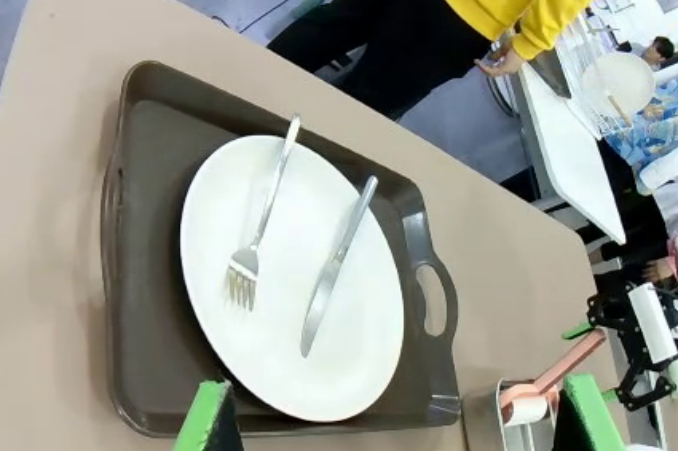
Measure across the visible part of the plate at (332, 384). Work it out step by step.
Physical span ~ 25.2 cm
Opposite edges: (225, 146), (358, 412)
Span in pixels = sqrt((358 - 225)**2 + (412 - 146)**2) = 297 px
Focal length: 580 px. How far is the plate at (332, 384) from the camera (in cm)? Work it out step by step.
Depth = focal length * physical span / span in pixels = 580 * 25.2 / 297 = 49.2 cm
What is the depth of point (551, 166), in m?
1.362
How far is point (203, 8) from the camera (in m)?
1.767
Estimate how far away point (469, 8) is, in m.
1.060
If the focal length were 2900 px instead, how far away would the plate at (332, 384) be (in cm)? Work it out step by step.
Depth = focal length * physical span / span in pixels = 2900 * 25.2 / 297 = 246.1 cm
